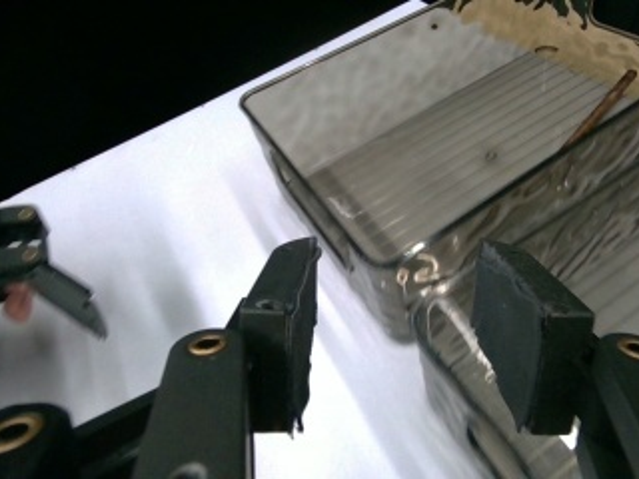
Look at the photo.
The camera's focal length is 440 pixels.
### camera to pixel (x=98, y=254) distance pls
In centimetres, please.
32.5 centimetres.

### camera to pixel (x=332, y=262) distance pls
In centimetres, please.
26.6 centimetres.

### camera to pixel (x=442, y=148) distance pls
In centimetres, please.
29.9 centimetres.

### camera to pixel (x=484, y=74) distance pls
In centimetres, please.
33.7 centimetres.

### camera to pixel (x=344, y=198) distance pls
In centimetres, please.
29.6 centimetres.

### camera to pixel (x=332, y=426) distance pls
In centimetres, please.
20.5 centimetres.

